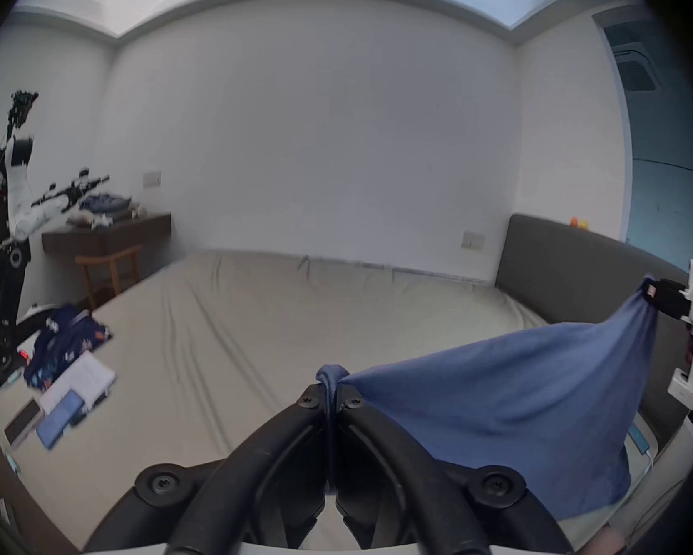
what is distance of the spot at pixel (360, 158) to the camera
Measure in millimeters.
1198 mm
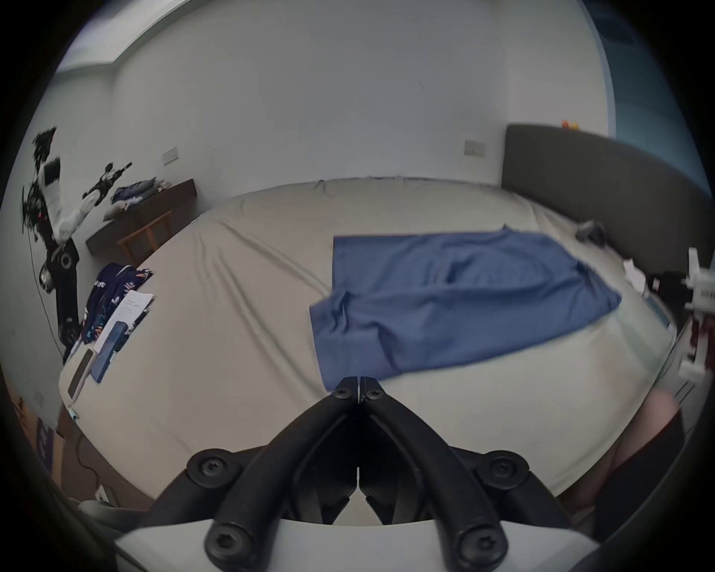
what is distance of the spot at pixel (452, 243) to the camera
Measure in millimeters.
464 mm
